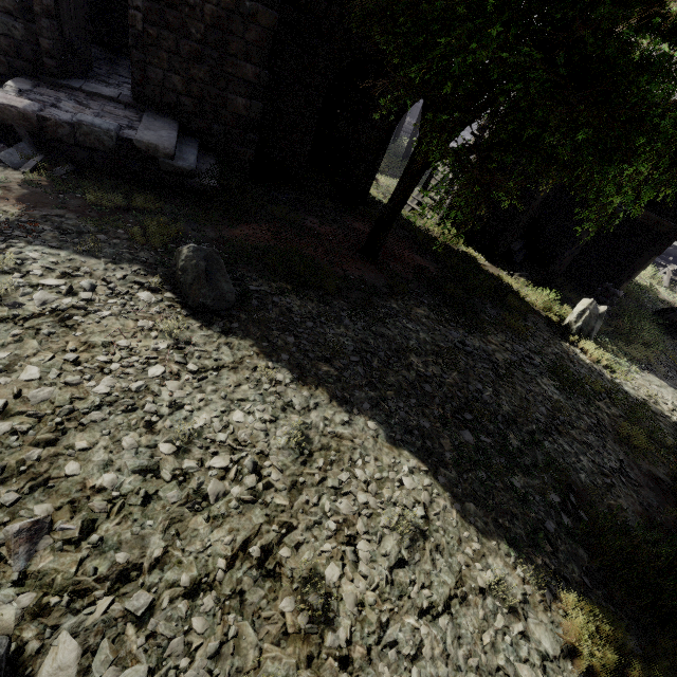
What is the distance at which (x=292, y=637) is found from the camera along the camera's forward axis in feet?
9.39

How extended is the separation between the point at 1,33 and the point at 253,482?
1154 centimetres

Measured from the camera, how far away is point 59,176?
7.02m

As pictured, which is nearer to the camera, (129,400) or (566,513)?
(129,400)

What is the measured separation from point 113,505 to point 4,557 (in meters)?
0.72

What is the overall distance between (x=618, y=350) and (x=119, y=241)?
1579cm

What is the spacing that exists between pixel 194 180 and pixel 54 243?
424 cm

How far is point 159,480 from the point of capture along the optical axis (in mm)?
3385

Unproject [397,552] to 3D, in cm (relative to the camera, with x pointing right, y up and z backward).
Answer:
(65, -238, -376)

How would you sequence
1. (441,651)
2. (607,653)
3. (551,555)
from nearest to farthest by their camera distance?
1. (441,651)
2. (607,653)
3. (551,555)

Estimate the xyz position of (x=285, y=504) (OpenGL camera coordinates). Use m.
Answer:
(-0.58, -1.80, -3.69)

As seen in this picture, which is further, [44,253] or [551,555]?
[44,253]

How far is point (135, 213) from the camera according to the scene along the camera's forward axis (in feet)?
23.7

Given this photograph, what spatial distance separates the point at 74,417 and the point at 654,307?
25835mm

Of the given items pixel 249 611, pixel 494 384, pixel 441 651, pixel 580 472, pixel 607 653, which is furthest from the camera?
pixel 494 384

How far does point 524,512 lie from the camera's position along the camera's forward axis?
4.94 meters

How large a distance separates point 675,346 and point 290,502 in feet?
65.4

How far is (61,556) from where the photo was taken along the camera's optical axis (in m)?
2.70

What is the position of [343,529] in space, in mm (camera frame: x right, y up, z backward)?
(52, -2100, -3723)

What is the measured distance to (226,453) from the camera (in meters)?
3.87

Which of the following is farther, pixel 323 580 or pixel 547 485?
pixel 547 485

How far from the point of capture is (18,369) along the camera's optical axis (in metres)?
3.71

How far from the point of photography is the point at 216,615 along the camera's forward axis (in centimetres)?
278
